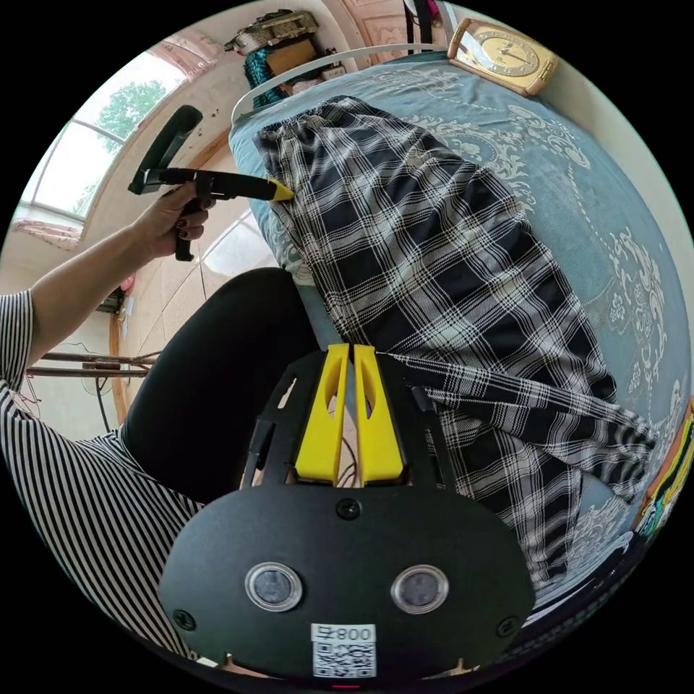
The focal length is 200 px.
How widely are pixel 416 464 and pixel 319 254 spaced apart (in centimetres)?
20.7

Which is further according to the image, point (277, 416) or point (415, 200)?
point (415, 200)

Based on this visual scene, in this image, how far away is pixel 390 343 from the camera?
0.183 m

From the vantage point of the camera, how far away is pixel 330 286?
19.7 cm

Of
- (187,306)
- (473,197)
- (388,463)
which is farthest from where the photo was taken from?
(187,306)

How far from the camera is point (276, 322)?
0.702 ft

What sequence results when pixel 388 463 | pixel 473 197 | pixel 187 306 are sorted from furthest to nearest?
pixel 187 306 → pixel 473 197 → pixel 388 463

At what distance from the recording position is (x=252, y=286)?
21.0 centimetres

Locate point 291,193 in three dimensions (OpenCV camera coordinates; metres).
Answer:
(-0.078, -0.216, 0.216)

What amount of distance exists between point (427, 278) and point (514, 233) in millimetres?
117

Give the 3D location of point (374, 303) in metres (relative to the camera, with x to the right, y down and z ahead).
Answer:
(0.023, -0.047, 0.185)

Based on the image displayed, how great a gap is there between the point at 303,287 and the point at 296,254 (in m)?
0.044

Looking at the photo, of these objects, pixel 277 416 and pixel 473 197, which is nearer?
pixel 277 416

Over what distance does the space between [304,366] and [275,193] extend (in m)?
0.250

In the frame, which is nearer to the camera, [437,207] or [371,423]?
[371,423]

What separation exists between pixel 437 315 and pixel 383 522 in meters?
0.170

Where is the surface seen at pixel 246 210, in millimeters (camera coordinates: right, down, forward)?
(-620, -861, 937)

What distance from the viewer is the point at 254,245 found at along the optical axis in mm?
903

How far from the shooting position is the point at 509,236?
15.1 centimetres

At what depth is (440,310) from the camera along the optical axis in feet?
0.568

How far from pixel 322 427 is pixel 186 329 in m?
0.217

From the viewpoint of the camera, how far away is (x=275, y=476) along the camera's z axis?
55 millimetres

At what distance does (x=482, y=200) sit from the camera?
16.0 cm
